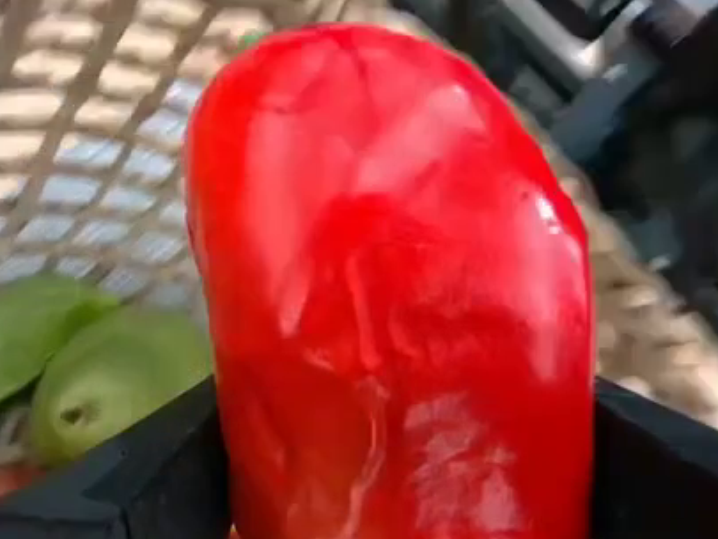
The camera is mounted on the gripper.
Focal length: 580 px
distance camera the spot at (335,39)
=> 8.1 centimetres
distance camera the spot at (282,123)
=> 7.7 centimetres
distance camera the spot at (199,440)
=> 7.6 centimetres
